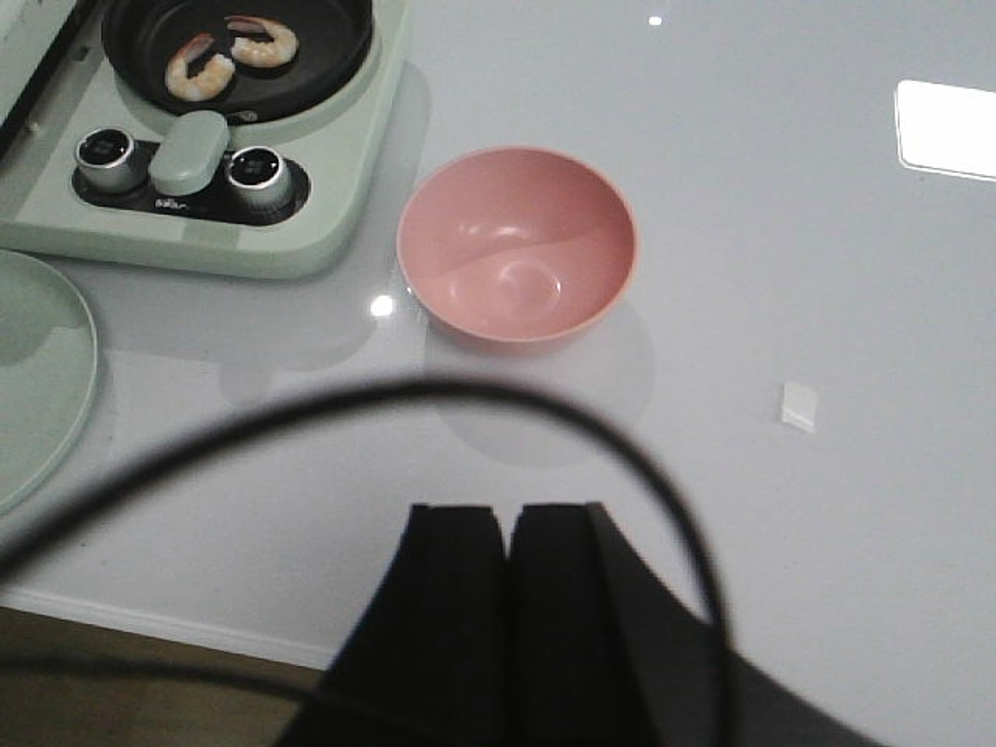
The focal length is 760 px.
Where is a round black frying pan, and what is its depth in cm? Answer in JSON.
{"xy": [147, 31], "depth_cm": 49.8}
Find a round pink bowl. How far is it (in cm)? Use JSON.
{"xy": [517, 240], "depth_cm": 47.7}
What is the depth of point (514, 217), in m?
0.485
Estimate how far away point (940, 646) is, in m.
0.375
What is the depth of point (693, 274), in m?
0.483
